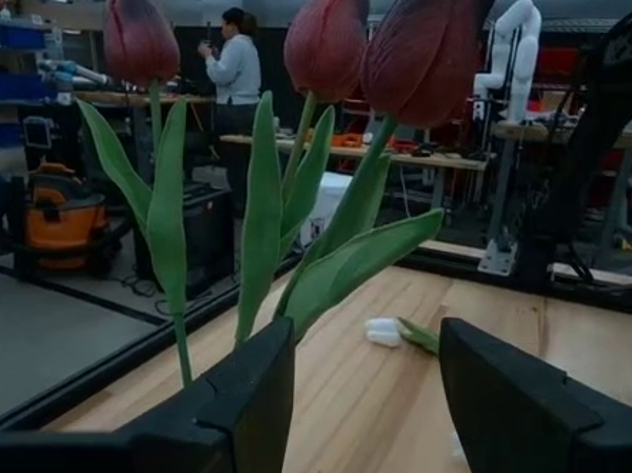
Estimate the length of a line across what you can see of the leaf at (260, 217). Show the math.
Physical size ≈ 1.4 cm
Endpoints: (244, 217), (280, 219)
Size in the image = √((280 − 244)² + (219 − 217)²) = 36 px
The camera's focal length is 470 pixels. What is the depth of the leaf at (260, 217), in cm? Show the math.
Depth = focal length × physical size / size in the image = 470 × 1.4 / 36 = 18.3 cm
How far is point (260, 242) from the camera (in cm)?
18.2
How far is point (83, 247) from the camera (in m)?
2.589
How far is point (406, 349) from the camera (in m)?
0.551
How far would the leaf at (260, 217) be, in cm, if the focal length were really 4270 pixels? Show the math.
Depth = focal length × physical size / size in the image = 4270 × 1.4 / 36 = 166.1 cm
